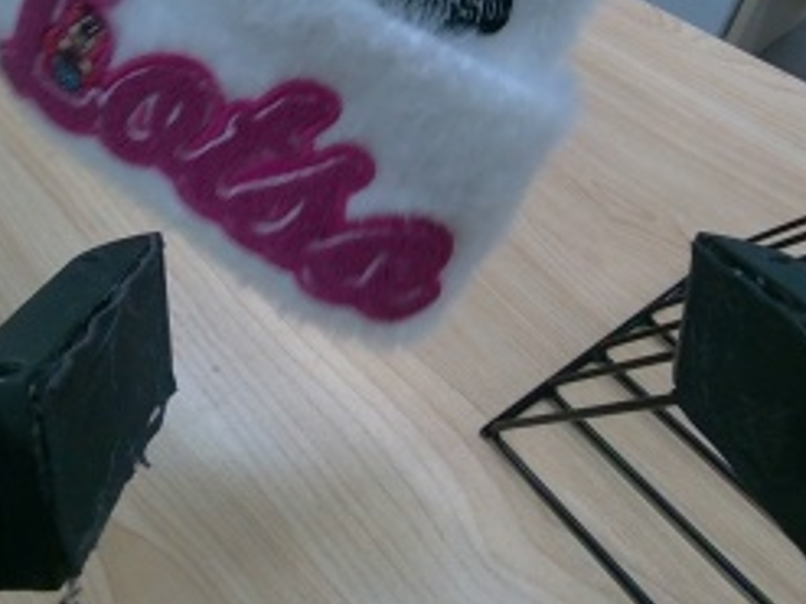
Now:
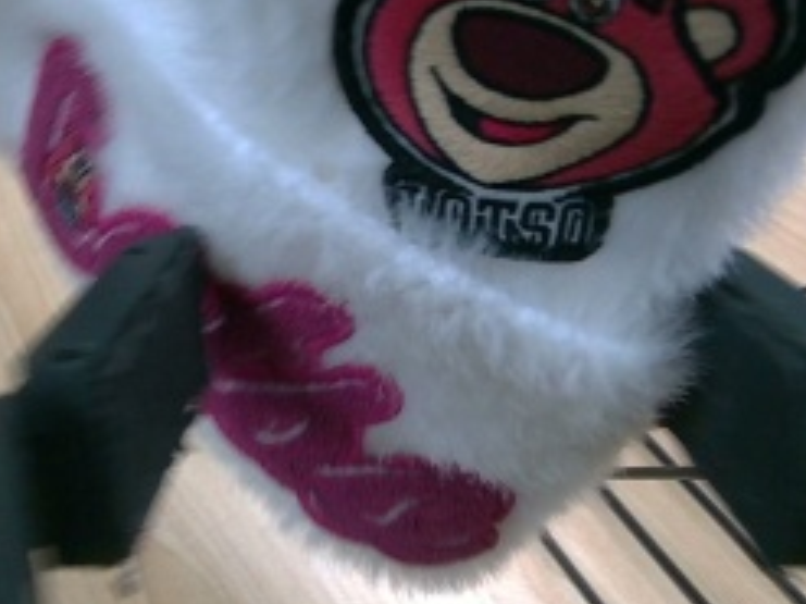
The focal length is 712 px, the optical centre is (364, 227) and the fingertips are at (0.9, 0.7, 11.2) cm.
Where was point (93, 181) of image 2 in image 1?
[102, 39]
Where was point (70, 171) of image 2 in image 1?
[77, 34]
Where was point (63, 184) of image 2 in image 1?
[68, 49]
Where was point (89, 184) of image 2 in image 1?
[98, 43]
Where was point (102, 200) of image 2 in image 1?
[110, 56]
